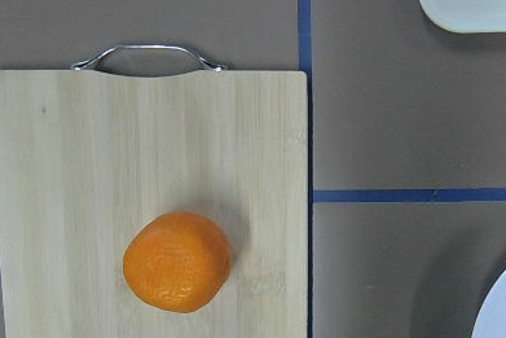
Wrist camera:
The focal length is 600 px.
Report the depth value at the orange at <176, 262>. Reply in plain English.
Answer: The z-distance from the camera to the orange at <176, 262> is 40.7 centimetres.
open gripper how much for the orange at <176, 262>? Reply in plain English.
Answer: The width across the orange at <176, 262> works out to 7.4 centimetres.
